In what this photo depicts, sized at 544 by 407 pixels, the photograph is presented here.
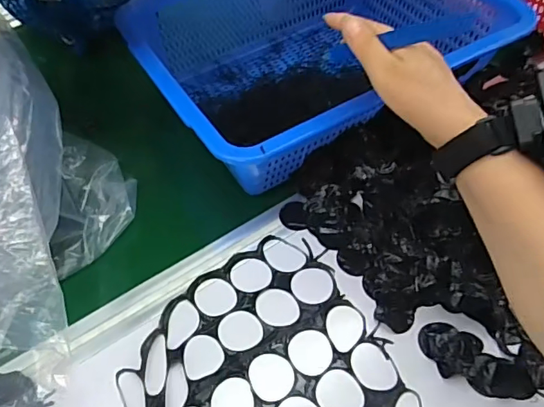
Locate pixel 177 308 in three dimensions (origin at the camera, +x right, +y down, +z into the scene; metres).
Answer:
(-0.091, 0.100, 0.479)

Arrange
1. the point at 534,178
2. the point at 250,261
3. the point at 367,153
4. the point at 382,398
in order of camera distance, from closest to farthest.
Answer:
1. the point at 534,178
2. the point at 382,398
3. the point at 250,261
4. the point at 367,153

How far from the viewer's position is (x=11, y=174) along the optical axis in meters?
0.355

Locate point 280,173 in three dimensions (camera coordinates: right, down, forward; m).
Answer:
(0.008, -0.032, 0.542)

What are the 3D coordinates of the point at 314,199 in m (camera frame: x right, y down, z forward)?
(0.044, -0.004, 0.550)

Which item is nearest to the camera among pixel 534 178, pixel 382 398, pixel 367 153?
pixel 534 178

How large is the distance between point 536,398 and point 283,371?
0.207 m

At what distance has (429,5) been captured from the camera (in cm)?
67.2

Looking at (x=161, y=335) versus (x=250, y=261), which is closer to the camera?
(x=161, y=335)

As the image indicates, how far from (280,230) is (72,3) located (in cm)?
37.8

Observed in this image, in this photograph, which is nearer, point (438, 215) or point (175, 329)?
point (175, 329)

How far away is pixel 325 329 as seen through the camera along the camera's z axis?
47.4 centimetres

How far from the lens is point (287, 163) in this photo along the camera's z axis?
526 mm

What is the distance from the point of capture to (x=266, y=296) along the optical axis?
1.609 feet

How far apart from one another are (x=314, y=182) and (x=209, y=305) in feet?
0.573

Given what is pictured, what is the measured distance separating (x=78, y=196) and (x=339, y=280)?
0.284 meters

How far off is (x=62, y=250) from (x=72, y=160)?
0.340 ft

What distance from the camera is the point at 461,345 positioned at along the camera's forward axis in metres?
0.466

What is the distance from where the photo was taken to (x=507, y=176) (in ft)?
1.174

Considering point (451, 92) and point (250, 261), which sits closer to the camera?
point (451, 92)

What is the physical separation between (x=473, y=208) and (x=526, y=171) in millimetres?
47

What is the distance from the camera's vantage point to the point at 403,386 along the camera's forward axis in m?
0.445

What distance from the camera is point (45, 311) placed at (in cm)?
34.8
